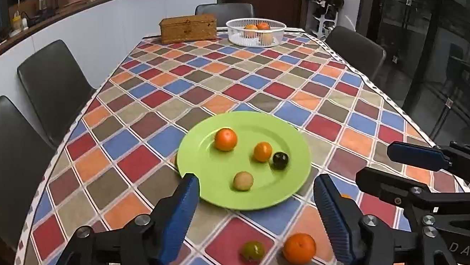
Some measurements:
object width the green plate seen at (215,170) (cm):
21.4
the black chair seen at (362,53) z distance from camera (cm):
72.8
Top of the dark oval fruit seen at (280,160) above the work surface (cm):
2.8
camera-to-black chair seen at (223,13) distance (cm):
118.6
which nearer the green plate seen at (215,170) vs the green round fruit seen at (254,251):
green round fruit
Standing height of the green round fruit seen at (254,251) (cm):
2.3
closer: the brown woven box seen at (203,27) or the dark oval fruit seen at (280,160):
dark oval fruit
